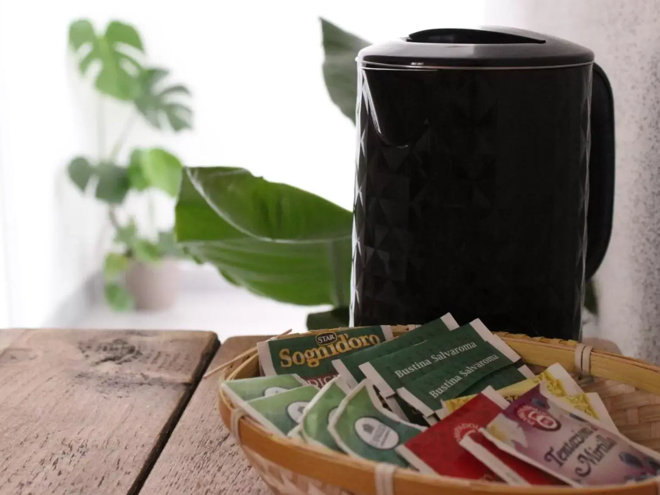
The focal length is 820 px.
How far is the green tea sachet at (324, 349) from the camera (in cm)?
52.4
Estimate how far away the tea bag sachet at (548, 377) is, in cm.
47.5
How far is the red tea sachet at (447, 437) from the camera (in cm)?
38.7
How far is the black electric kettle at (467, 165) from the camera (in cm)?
54.9
